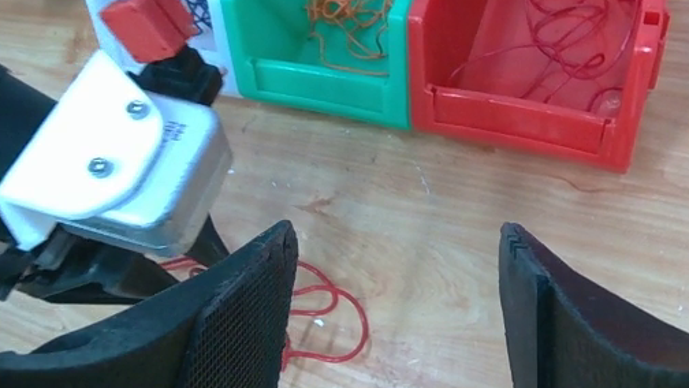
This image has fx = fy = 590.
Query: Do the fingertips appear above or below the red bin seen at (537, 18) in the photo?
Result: The fingertips appear below the red bin seen at (537, 18) in the photo.
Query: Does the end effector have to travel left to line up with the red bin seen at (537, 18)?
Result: Nope.
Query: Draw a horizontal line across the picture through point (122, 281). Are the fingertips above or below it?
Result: The fingertips appear above point (122, 281) in the picture.
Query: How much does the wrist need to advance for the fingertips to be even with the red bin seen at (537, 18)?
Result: Estimated 22.6 centimetres.
